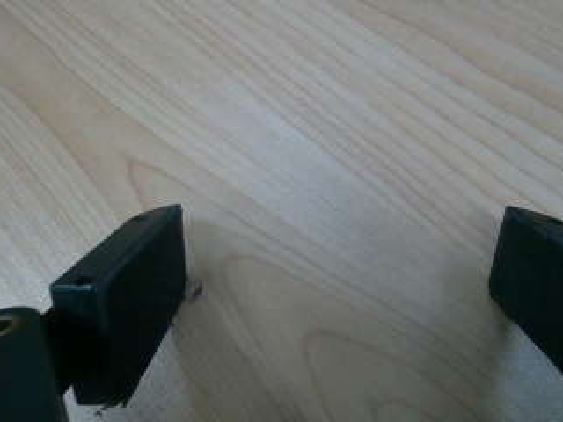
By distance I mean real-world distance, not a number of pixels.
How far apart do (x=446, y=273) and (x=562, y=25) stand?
121 mm

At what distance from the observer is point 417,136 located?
12.4 cm

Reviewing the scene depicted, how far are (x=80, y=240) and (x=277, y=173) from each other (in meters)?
0.061

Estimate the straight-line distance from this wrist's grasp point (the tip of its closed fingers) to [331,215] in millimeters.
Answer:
5

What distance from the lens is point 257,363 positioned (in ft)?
0.311

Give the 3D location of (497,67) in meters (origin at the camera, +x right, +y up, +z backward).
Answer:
(0.080, 0.053, -0.137)

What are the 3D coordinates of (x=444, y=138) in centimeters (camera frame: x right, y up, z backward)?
(5.4, 2.4, -12.3)

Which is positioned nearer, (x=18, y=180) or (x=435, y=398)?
(x=435, y=398)

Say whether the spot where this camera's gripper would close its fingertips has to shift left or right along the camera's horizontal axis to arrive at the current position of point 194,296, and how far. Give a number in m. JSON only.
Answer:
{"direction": "left", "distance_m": 0.038}

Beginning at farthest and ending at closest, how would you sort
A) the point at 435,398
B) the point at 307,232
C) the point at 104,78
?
the point at 104,78, the point at 307,232, the point at 435,398

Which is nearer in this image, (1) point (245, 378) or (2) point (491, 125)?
(1) point (245, 378)

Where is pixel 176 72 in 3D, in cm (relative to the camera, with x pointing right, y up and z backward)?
(-3.8, 5.1, -14.3)

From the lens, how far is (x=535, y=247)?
74mm

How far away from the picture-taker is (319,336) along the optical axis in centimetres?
9.7

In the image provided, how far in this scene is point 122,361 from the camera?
6.6 cm

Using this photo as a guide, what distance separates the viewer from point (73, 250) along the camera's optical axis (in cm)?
11.2

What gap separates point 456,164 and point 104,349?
10.7 centimetres

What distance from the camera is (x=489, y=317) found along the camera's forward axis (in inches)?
3.79

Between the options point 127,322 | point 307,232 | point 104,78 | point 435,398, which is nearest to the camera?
point 127,322

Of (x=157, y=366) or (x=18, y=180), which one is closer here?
(x=157, y=366)

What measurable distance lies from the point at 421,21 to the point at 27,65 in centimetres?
15.4

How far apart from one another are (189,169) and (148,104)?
0.033 meters

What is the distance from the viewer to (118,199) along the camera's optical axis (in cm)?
11.9

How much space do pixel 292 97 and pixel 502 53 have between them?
8.2cm

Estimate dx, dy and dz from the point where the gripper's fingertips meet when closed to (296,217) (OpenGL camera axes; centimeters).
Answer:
(-1.0, 0.5, -0.1)

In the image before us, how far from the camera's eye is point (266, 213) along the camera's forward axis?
0.114 metres

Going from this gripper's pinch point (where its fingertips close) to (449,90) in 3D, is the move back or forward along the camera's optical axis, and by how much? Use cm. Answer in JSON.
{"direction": "forward", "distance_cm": 2.1}
